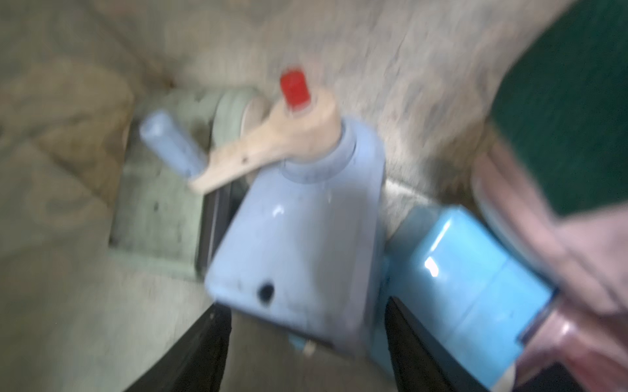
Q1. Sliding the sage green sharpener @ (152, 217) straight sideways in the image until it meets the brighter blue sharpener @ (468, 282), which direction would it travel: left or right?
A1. right

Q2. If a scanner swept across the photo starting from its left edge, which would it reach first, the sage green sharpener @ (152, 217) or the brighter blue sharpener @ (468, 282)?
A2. the sage green sharpener

